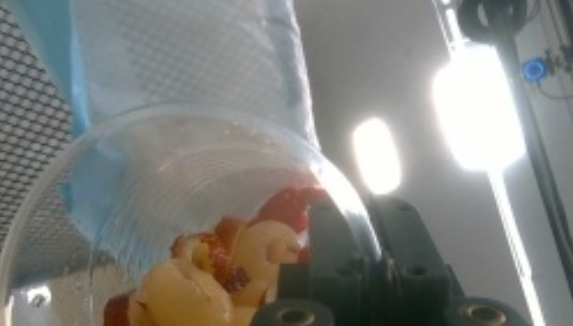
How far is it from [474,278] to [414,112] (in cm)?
99.5

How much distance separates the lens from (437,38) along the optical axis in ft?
8.929

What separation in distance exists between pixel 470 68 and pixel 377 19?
565 millimetres

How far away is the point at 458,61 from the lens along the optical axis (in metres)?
2.704

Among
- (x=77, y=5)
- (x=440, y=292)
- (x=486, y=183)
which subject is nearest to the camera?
(x=440, y=292)

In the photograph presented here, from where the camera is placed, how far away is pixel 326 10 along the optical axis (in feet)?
9.301

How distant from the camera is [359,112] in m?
2.855

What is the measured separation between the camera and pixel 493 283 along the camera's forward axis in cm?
272.3

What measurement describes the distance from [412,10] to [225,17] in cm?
278.6

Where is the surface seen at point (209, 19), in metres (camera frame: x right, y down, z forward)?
(-0.023, -0.043, 0.155)

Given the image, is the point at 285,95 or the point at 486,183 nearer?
the point at 285,95

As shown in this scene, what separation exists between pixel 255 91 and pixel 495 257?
9.379 feet

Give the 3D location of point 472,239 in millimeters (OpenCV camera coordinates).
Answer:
(1042, 427, 2737)

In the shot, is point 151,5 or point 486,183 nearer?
point 151,5

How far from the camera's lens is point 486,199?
271.1 centimetres

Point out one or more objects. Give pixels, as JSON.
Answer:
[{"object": "cup", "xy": [123, 227]}]

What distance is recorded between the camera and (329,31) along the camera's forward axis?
2846 millimetres

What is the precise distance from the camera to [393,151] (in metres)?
2.818
